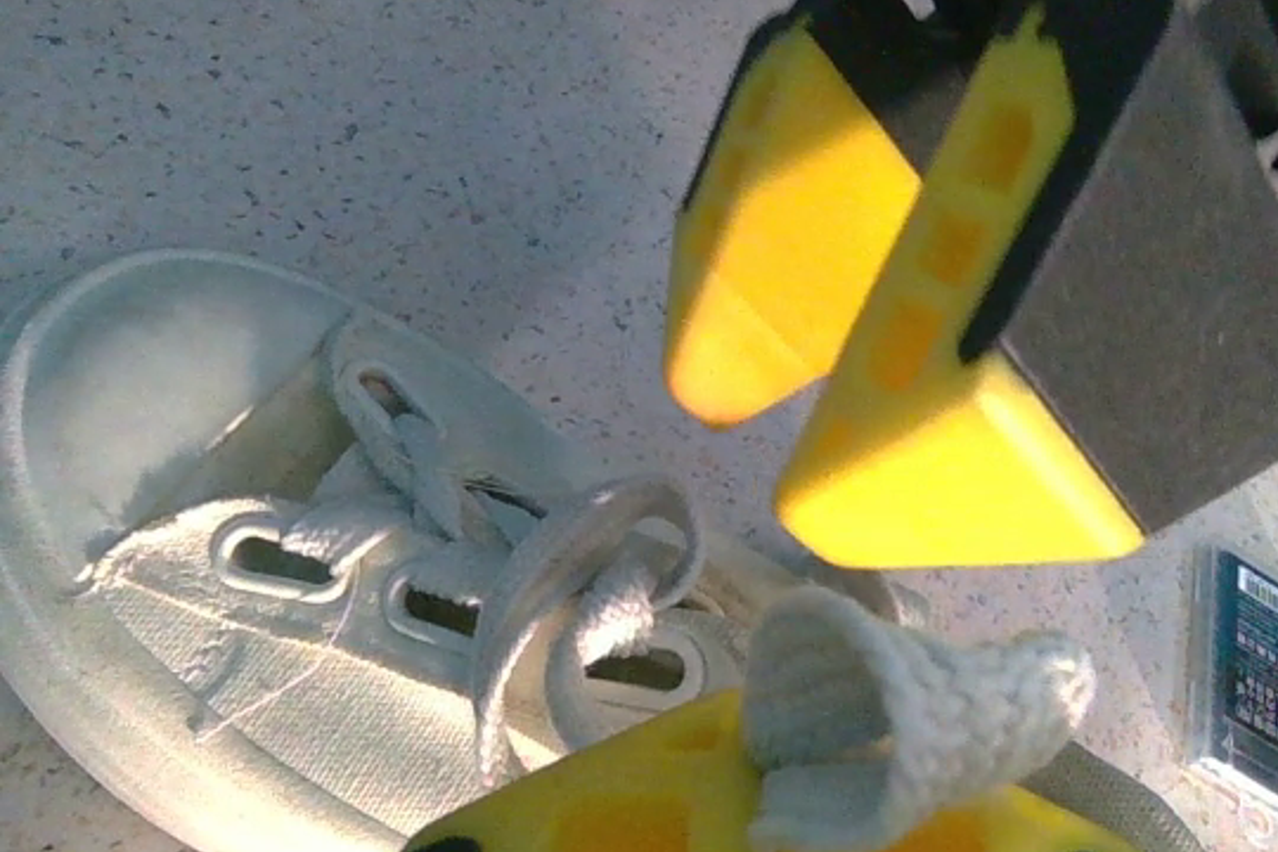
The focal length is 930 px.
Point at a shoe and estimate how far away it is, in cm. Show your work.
Position in the image: (323, 592)
Edge pixels: (178, 835), (455, 356)
Size in pixels = √((455 - 178)² + (835 - 356)²) = 553 px
Actual size ≈ 9.8 cm
Depth = focal length × actual size / size in pixels = 930 × 9.8 / 553 = 16.5 cm
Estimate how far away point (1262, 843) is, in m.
0.28
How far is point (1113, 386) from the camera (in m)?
0.09
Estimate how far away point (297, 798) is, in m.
0.15
